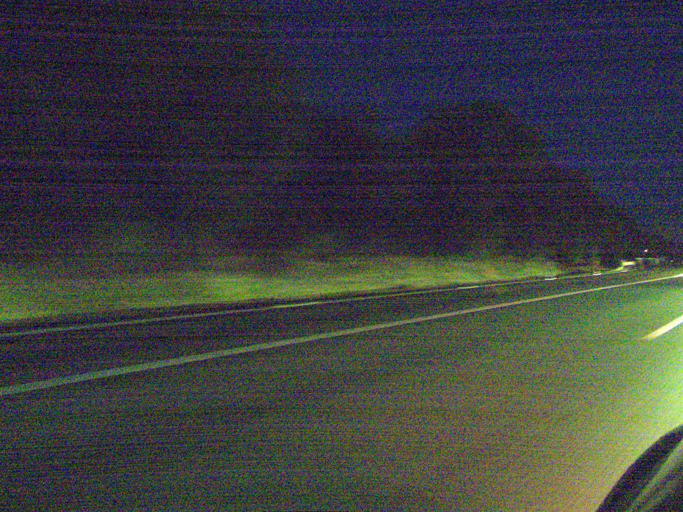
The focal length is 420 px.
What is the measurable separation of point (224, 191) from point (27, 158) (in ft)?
20.7

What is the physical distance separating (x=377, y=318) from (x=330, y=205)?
17214mm

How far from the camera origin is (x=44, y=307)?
33.8ft

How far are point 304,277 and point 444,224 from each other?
51.8ft

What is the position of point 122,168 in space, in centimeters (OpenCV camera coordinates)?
(-734, -281, 1366)

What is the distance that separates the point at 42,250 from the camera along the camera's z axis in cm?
1224

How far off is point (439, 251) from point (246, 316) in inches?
828

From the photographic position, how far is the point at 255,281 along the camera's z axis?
15782 mm

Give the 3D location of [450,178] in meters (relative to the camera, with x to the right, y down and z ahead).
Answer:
(7.64, -5.24, 30.51)

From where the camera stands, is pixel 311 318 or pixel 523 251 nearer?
pixel 311 318

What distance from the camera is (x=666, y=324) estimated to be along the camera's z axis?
957cm

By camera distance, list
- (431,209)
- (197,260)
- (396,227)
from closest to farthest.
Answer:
(197,260), (396,227), (431,209)

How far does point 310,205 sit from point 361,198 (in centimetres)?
480

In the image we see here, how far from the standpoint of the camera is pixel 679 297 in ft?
51.8

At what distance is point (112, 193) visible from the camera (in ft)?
40.7

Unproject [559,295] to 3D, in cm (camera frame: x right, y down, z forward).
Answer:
(771, 134, 1571)

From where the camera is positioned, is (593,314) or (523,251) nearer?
(593,314)

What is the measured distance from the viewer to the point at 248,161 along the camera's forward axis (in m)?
16.5

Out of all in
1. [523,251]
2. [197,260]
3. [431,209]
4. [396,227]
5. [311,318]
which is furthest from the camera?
[523,251]

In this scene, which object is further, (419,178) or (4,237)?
(419,178)

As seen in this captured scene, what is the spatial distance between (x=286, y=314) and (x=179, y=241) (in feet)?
26.0

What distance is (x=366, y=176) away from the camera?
25052 millimetres

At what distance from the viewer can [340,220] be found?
2342 cm
